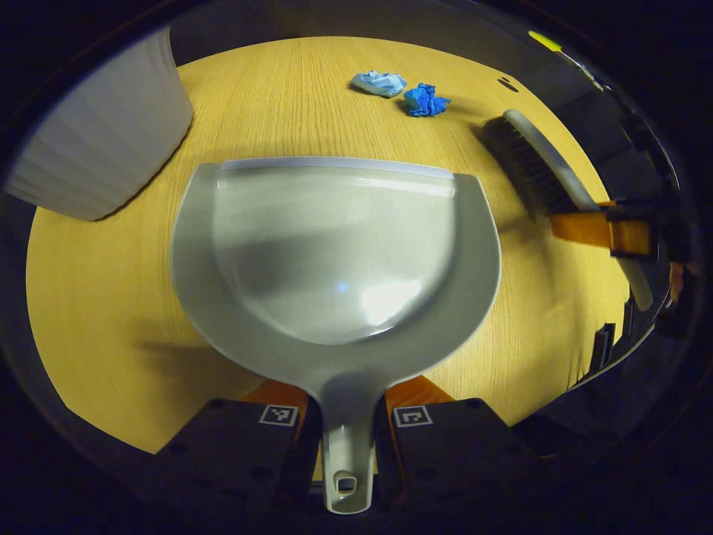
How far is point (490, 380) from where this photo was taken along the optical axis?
0.156 meters

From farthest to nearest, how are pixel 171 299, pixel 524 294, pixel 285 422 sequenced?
pixel 524 294, pixel 171 299, pixel 285 422

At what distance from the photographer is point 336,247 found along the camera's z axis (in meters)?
0.141

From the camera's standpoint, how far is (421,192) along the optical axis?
15.0cm

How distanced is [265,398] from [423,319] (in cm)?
9.9

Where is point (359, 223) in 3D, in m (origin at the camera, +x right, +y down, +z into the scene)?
(0.002, -0.031, 0.144)

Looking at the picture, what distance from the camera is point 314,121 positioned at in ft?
0.498

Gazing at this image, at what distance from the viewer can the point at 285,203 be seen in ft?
0.448

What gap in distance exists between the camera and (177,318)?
0.119 m

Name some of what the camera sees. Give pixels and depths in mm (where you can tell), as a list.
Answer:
- wooden desktop (108,312)
- white ribbed garbage bin (105,141)
- grey dustpan (335,253): 141 mm
- broom (539,167)

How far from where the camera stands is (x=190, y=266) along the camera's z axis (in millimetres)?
107

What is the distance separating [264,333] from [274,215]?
3.13 inches

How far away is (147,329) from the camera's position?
0.369 feet

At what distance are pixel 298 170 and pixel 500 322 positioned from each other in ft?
0.636

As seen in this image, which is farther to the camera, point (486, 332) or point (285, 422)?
point (486, 332)

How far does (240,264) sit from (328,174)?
8.3 cm

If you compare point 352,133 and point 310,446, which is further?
point 352,133

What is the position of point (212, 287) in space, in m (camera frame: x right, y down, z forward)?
(-0.081, 0.012, 0.116)
